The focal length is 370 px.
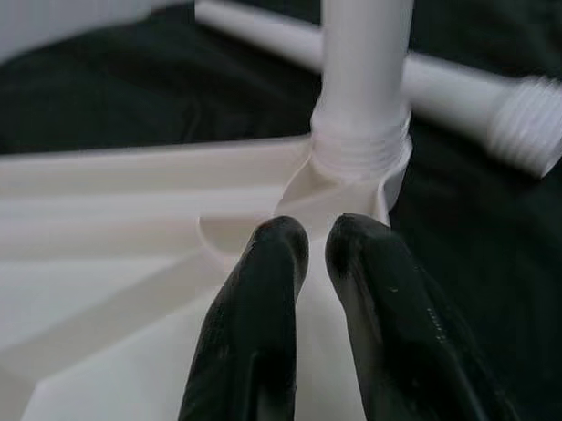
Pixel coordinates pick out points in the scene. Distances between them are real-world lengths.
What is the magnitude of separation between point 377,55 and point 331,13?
2.4cm

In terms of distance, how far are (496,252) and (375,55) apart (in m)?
0.115

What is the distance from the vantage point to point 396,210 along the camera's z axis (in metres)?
0.204

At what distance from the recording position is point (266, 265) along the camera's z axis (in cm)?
7.0

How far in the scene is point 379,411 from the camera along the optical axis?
63mm

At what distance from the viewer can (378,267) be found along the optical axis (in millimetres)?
67

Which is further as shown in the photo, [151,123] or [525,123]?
[151,123]

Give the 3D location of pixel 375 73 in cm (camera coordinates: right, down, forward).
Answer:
(3.8, -5.5, 14.8)

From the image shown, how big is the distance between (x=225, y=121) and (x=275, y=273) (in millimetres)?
228

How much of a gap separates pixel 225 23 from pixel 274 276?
37.6 centimetres

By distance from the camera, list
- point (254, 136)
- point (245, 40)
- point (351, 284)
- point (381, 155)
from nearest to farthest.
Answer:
point (351, 284) < point (381, 155) < point (254, 136) < point (245, 40)

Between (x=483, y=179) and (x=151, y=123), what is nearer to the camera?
(x=483, y=179)

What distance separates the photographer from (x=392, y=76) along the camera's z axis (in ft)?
0.498

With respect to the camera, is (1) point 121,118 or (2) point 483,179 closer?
(2) point 483,179

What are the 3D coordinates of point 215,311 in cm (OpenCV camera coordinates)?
(-1.1, 1.8, 6.5)

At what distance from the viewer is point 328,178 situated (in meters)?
0.184

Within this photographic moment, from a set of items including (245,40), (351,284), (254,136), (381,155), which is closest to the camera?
(351,284)

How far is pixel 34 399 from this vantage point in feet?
0.506

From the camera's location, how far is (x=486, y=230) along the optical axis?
19.1 cm

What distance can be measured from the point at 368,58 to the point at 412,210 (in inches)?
3.63

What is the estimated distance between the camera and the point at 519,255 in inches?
7.04

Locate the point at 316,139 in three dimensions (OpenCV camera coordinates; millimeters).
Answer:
(17, -34, 179)

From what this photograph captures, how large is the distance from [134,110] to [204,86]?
6.1 cm
